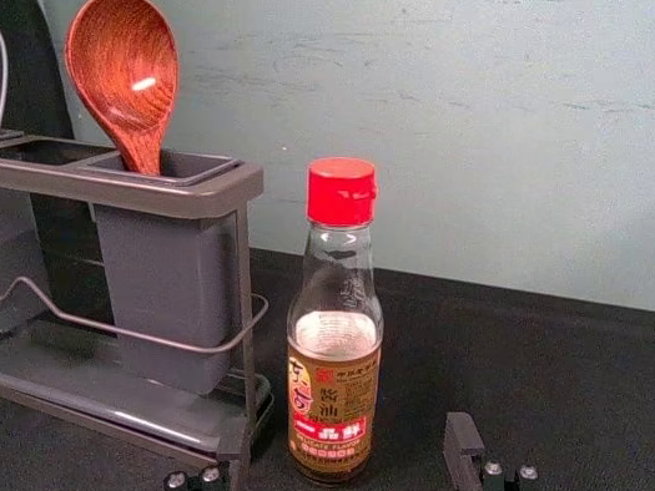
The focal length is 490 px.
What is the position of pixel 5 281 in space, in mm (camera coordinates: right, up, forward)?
(-202, -22, 300)

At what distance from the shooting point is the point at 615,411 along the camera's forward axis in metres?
0.336

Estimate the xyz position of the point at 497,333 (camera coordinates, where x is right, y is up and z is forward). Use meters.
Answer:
(0.139, -0.072, 0.404)

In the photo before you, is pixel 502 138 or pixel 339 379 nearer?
pixel 339 379

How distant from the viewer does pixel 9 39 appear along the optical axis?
2.662 feet

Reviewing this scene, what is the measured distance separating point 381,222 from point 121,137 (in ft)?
2.017

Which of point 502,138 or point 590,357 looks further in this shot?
point 502,138

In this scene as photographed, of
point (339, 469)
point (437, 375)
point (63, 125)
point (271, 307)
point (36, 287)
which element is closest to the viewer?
point (339, 469)

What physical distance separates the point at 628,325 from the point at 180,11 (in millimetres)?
755

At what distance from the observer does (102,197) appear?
219mm

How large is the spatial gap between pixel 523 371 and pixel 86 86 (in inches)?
13.37

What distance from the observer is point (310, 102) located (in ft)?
2.566

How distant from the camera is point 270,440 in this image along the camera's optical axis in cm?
30.3

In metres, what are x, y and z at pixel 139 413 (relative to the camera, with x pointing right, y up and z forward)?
(-0.116, -0.103, 0.296)

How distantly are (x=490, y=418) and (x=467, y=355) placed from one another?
0.060m

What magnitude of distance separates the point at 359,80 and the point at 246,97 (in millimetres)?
193

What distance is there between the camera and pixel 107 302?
41.4 centimetres

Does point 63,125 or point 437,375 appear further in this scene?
point 63,125

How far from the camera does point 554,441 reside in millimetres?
312

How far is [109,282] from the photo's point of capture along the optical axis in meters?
0.252

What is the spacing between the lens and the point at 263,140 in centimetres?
82.9

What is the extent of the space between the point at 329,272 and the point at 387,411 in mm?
154

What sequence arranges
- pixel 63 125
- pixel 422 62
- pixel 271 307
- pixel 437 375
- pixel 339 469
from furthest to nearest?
pixel 63 125 > pixel 422 62 > pixel 271 307 > pixel 437 375 > pixel 339 469
